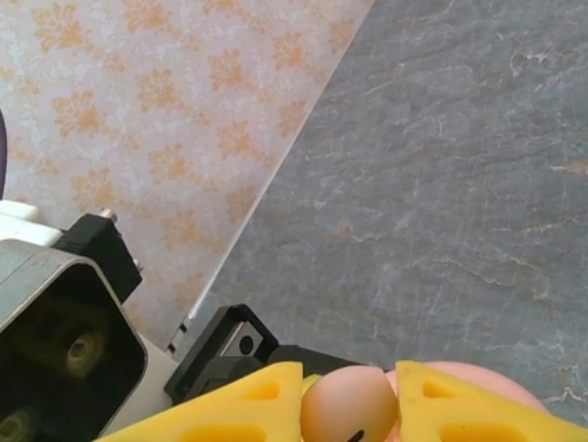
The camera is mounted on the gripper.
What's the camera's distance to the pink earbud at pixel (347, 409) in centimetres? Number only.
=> 8.3
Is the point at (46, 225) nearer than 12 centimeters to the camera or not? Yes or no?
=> no
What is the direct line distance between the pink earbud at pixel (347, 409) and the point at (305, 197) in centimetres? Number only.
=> 54.9
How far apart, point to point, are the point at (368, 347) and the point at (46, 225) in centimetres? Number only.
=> 36.6
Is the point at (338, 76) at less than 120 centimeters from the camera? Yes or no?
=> yes
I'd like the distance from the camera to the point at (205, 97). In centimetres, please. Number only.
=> 70.8
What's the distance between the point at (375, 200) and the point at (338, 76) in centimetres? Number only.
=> 22.2
